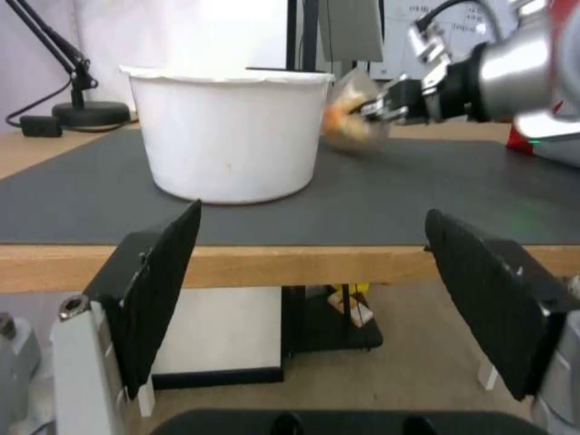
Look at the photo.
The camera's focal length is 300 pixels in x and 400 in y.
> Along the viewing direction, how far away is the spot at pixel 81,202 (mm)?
The depth is 299 mm.
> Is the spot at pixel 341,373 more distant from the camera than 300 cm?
Nope.
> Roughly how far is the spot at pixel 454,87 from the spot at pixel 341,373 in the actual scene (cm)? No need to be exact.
Around 106 cm.
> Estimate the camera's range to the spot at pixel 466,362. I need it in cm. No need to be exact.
Close to 131 cm.
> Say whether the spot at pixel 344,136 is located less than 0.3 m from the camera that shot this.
Nope.
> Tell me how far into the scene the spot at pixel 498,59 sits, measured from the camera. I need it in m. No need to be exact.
The depth is 0.33 m.
